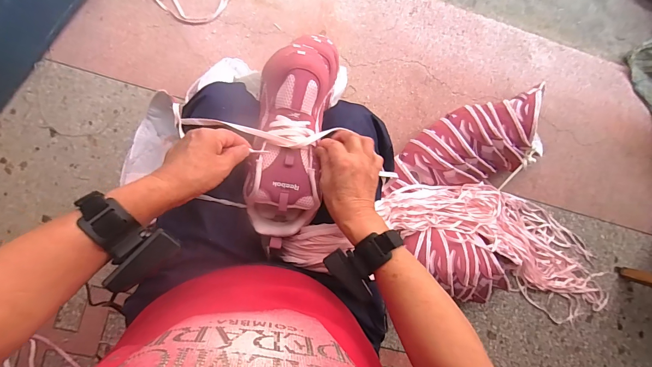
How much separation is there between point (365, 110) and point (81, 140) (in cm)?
77.2

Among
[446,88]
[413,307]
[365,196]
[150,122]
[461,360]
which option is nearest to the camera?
[461,360]

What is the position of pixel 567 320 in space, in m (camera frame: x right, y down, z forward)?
(0.817, 0.466, 1.112)

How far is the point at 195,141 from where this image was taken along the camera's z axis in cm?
34.8

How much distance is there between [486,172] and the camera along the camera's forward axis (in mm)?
963

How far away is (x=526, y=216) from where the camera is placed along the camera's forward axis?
1054mm

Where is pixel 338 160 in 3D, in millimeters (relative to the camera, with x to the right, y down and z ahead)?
(15, -28, 395)

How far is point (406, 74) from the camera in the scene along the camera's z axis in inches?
39.62

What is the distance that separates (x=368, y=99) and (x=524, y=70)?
1.885 ft

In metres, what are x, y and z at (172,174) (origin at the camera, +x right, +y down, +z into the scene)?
(-0.152, -0.009, 0.326)

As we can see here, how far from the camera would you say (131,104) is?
88.2cm

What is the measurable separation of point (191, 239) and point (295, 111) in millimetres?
218

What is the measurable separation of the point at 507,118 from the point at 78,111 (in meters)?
1.15

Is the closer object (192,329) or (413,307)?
(192,329)

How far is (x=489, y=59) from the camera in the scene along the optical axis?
1.08m

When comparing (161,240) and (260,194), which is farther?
(260,194)

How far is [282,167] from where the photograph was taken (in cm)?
42.3

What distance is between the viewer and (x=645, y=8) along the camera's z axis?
140.4 cm

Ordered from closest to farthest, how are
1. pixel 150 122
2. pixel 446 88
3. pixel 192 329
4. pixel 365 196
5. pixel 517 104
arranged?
pixel 192 329
pixel 365 196
pixel 150 122
pixel 517 104
pixel 446 88

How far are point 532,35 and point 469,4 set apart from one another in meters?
0.25

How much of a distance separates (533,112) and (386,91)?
405mm

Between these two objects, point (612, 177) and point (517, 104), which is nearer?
point (517, 104)

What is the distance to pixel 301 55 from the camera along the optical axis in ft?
1.45
